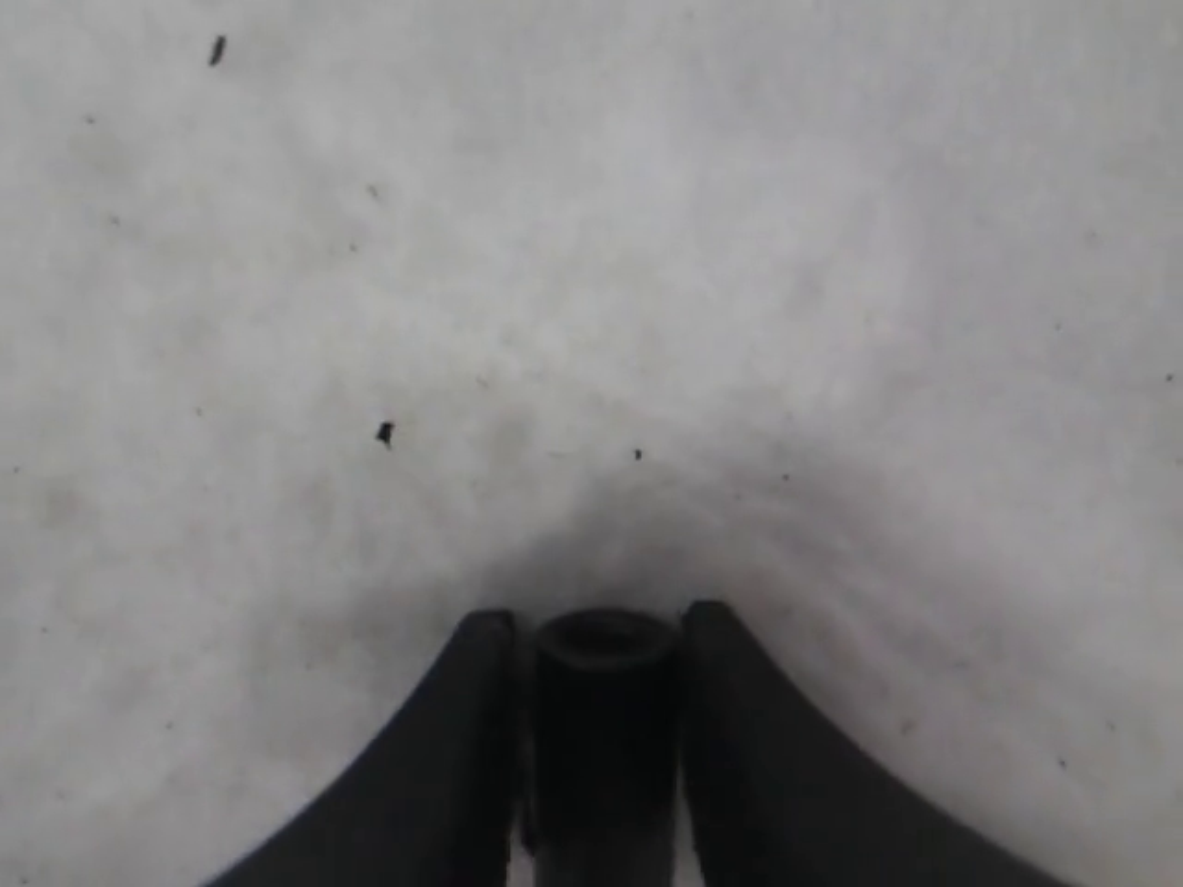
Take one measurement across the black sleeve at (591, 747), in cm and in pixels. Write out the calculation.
Physical size: about 1.7 cm
Edges: (533, 747), (677, 747)
Size in the image = 677 - 533 = 144 px
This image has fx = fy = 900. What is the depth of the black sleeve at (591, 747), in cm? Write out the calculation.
Distance = focal length * physical size / size in the image = 900 * 1.7 / 144 = 10.6 cm
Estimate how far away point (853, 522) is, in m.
0.114
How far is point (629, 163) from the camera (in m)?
0.107
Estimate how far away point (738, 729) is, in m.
0.088
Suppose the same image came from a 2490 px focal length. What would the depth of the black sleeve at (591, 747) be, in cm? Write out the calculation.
Distance = focal length * physical size / size in the image = 2490 * 1.7 / 144 = 29.4 cm
